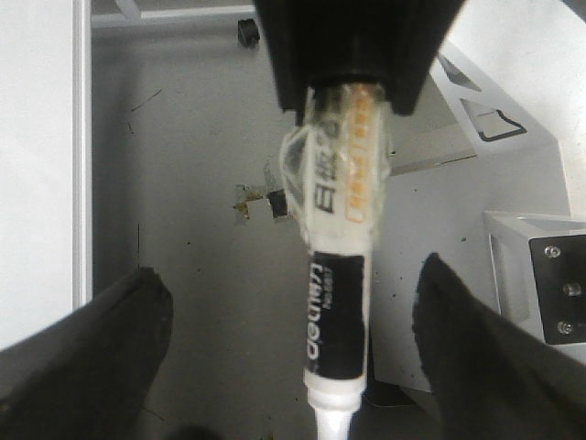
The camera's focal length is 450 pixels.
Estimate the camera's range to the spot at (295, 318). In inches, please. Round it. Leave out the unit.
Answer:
41
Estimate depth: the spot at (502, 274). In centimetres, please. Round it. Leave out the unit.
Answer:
49
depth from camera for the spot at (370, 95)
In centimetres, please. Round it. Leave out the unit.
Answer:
10
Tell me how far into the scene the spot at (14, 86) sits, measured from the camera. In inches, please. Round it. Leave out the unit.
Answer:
14
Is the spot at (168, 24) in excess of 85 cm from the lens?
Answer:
Yes
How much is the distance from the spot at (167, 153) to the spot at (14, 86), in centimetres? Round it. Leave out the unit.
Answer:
73
